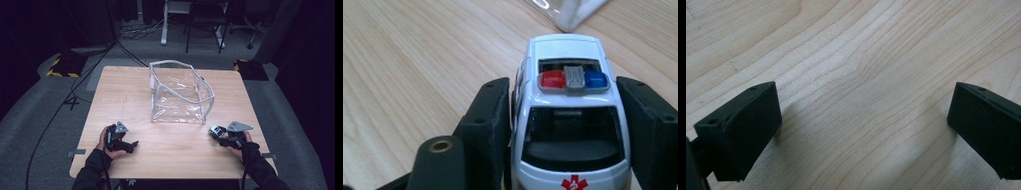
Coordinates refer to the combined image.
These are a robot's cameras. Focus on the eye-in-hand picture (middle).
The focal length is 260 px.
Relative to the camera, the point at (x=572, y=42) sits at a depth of 87 millimetres.
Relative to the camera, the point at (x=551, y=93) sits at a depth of 75 millimetres.
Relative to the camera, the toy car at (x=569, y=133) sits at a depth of 74 millimetres.
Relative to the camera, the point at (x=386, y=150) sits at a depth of 119 millimetres.
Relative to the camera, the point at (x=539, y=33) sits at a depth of 150 millimetres.
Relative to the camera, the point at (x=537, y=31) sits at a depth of 151 millimetres.
